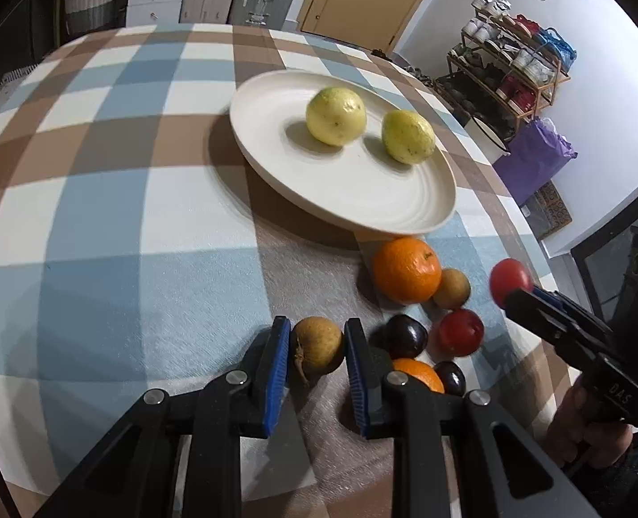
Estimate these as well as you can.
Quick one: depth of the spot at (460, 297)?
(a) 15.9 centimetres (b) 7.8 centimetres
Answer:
a
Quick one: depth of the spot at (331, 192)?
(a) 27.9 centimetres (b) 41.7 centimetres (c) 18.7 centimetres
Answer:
c
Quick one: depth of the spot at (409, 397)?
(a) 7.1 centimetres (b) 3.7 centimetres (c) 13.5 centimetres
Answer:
a
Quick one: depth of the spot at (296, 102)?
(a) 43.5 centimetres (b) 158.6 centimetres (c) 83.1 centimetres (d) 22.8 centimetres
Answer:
d
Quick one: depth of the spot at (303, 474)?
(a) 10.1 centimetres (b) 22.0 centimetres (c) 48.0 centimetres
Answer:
a
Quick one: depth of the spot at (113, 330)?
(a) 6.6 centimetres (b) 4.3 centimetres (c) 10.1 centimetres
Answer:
c
